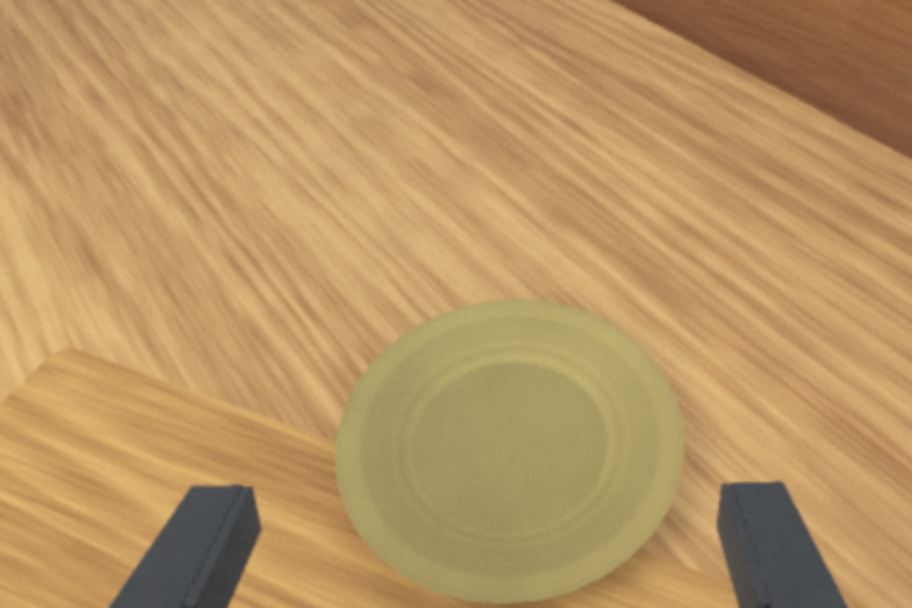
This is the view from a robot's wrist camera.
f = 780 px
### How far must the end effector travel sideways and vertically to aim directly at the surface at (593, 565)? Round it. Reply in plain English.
Shift it 3 centimeters right and 15 centimeters down.

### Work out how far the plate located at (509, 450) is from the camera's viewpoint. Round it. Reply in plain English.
The camera is 38 centimeters from the plate located at (509, 450).

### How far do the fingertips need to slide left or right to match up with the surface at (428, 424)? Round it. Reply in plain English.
4 centimeters left, roughly.

